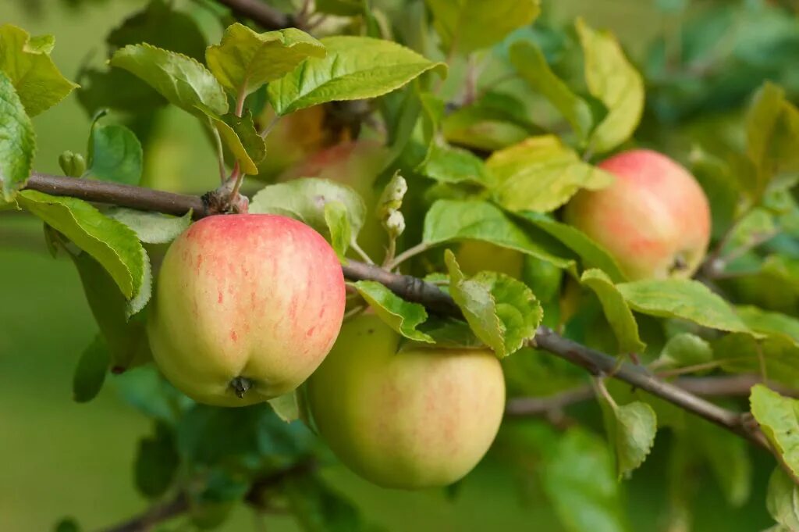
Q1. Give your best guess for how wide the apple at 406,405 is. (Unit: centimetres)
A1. 7.3

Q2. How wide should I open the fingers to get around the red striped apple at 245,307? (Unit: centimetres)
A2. 6.8

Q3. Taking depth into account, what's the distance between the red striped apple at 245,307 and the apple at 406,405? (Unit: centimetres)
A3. 9.0

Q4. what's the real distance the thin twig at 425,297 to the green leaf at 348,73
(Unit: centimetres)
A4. 8.6

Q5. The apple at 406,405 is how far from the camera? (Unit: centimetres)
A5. 50.7

